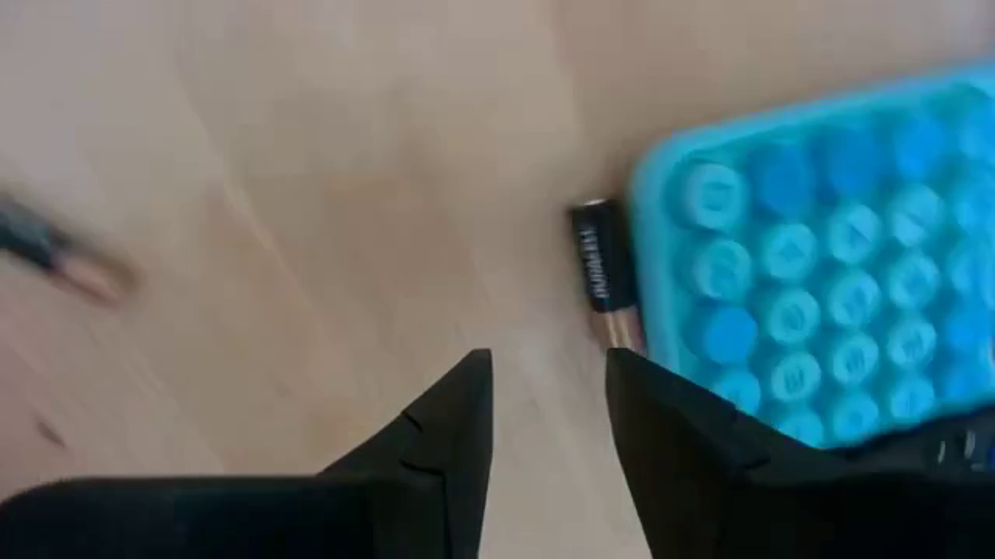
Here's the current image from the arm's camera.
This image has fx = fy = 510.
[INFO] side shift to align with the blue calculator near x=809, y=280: right 7.2 cm
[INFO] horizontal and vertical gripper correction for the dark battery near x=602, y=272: right 1.8 cm, then up 0.8 cm
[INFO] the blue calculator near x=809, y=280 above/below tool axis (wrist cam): up 0.9 cm
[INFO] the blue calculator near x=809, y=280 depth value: 13.4 cm
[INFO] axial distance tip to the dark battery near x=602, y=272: 3.8 cm
